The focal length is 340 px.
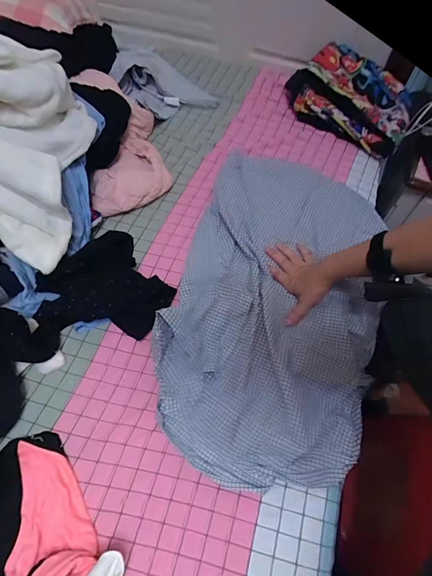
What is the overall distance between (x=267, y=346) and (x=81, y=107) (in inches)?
24.05

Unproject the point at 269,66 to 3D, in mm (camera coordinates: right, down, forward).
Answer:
(168, -693, 1054)

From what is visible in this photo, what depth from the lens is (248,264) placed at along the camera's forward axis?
0.685 m

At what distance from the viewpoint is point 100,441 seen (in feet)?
1.771

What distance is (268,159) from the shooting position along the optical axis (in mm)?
839

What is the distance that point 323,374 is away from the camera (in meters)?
0.598

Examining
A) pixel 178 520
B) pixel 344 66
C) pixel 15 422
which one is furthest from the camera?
pixel 344 66

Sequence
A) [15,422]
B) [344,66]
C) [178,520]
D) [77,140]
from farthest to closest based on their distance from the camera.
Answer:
[344,66] > [77,140] > [15,422] > [178,520]

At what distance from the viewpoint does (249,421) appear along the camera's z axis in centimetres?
54.3

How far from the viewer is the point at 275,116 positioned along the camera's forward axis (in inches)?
35.90

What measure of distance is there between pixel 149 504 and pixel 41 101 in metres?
0.667

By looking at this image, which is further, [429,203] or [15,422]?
[429,203]

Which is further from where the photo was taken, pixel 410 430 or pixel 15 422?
pixel 410 430

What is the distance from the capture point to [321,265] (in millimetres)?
615

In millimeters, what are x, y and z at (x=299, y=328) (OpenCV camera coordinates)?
(156, 76, 629)

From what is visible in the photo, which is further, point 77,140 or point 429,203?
point 429,203

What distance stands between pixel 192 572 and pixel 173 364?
281 mm

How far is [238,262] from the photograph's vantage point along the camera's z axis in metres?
0.686

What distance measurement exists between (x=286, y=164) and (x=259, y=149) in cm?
7.8

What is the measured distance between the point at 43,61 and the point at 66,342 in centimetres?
51.1

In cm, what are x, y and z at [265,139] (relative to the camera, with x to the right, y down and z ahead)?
(12.6, -37.8, 86.0)

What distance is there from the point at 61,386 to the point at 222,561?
365 mm

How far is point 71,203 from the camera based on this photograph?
65.6 cm
